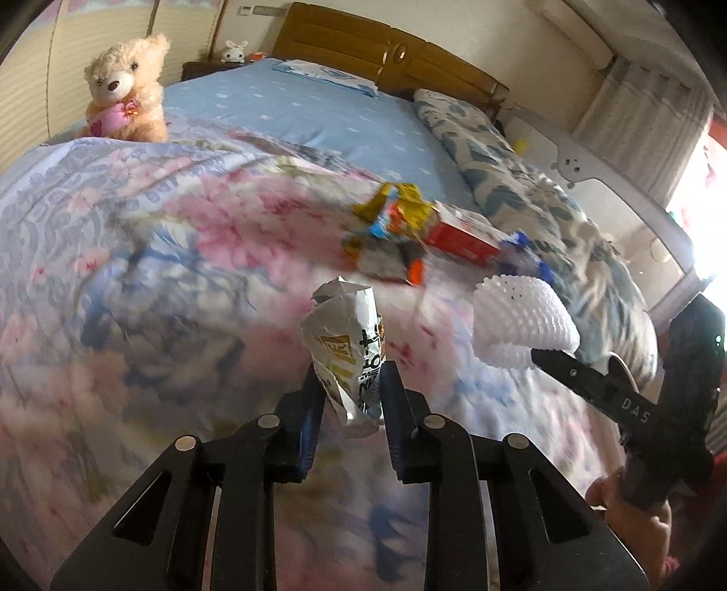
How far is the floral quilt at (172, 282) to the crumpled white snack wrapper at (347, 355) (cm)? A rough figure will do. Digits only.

13

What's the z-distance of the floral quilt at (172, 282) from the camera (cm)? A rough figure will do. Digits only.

16

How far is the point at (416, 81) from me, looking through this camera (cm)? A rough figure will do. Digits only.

156

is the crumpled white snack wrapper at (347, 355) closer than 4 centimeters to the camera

No

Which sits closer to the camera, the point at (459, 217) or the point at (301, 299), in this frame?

point at (301, 299)

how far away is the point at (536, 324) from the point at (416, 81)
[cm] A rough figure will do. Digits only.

217

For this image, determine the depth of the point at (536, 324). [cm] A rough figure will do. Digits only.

15

